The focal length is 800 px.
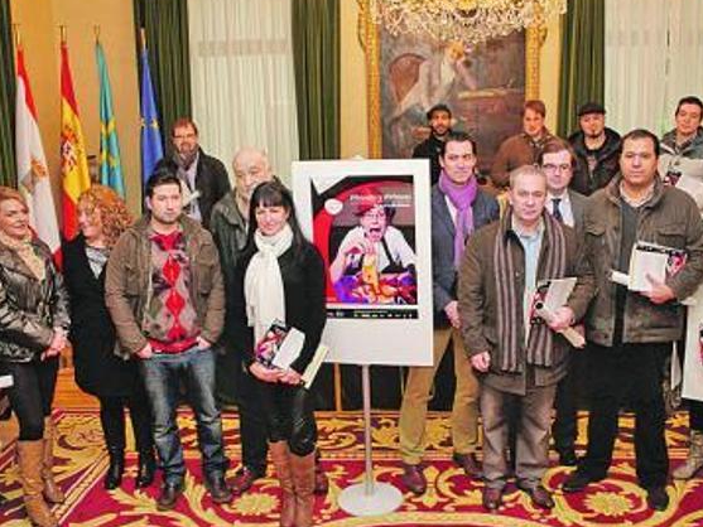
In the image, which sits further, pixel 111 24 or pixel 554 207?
pixel 111 24

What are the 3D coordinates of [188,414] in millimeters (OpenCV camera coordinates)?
(-1054, 978, 5216)

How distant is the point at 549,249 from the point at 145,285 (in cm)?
185

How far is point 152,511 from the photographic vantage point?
12.9 ft

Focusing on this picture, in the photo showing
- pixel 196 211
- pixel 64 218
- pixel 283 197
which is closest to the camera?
pixel 283 197

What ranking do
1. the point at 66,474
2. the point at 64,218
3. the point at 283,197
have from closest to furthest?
the point at 283,197, the point at 66,474, the point at 64,218

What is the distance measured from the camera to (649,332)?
3.65 metres

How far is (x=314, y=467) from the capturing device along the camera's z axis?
3.84 meters

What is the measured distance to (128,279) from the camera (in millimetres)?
3713

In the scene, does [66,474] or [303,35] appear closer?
[66,474]

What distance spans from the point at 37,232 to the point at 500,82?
399cm

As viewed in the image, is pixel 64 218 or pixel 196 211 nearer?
pixel 196 211

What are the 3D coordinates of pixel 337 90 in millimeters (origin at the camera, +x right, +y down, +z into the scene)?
(-120, -1523, 6990)

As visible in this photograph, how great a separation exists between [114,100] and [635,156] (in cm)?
527

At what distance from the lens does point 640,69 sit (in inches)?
265

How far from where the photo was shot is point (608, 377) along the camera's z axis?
3.79 meters

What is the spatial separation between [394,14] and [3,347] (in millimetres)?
4401

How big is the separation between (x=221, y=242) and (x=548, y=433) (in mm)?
1902

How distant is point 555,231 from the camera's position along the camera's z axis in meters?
3.55

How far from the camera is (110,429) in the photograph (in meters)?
4.12

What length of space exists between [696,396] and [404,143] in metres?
3.92

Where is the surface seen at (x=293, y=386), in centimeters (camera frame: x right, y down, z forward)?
(-26, 55, 358)

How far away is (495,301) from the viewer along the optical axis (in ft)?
11.8
